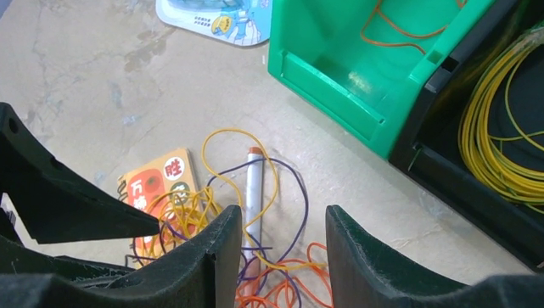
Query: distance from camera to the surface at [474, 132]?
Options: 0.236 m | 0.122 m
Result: 0.236 m
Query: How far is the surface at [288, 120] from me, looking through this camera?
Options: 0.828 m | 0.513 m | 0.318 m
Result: 0.318 m
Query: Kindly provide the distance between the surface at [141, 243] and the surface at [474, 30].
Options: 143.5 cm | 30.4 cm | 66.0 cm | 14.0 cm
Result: 30.4 cm
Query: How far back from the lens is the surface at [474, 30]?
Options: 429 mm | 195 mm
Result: 195 mm
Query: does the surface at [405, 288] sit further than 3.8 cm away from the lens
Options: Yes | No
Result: Yes
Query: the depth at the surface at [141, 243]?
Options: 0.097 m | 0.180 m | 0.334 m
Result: 0.334 m
